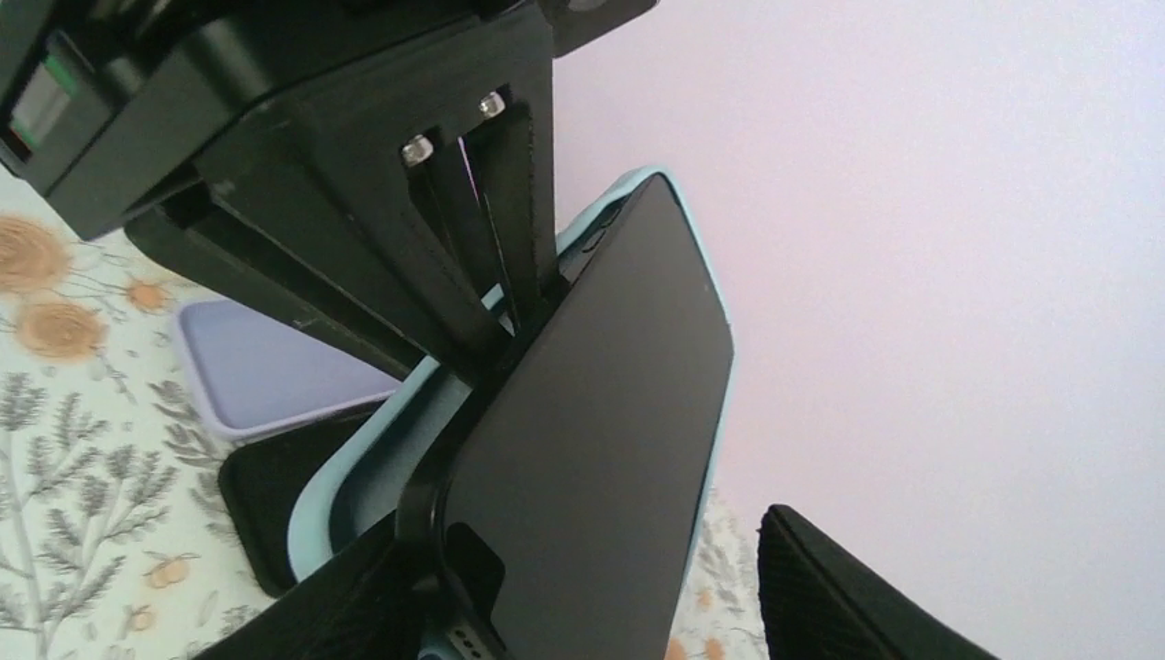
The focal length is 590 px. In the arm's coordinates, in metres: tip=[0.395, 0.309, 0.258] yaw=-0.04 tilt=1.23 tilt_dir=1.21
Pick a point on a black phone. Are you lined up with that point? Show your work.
Black phone: at (605, 426)
Going straight down, the gripper lands at: (570, 555)
Error right in the image: about 0.007 m
Error up in the image: about 0.027 m
Image right, in the arm's axes = (cos(yaw), sin(yaw)) = (cos(-0.04), sin(-0.04)) = (0.999, -0.040)
Image up, in the arm's axes = (-sin(yaw), cos(yaw)) = (0.040, 0.999)
Move = error right * image right + error up * image up = 0.007 * (0.999, -0.040) + 0.027 * (0.040, 0.999) = (0.008, 0.027) m
Goal = tip + move = (0.395, 0.309) + (0.008, 0.027) = (0.403, 0.336) m
Length of the move = sqrt(0.008^2 + 0.027^2) = 0.028 m
Lined up (within 0.02 m)? 0.028 >= 0.02, so no
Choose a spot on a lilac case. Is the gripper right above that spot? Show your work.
Lilac case: at (261, 365)
Going straight down, the gripper lands at: (570, 555)
Error right in the image: about -0.032 m
Error up in the image: about 0.145 m
Image right, in the arm's axes = (cos(yaw), sin(yaw)) = (cos(-0.04), sin(-0.04)) = (0.999, -0.040)
Image up, in the arm's axes = (-sin(yaw), cos(yaw)) = (0.040, 0.999)
Move = error right * image right + error up * image up = -0.032 * (0.999, -0.040) + 0.145 * (0.040, 0.999) = (-0.026, 0.146) m
Goal = tip + move = (0.395, 0.309) + (-0.026, 0.146) = (0.369, 0.455) m
Length of the move = sqrt((-0.026)^2 + 0.146^2) = 0.148 m
Lined up (within 0.02 m)? 0.148 >= 0.02, so no
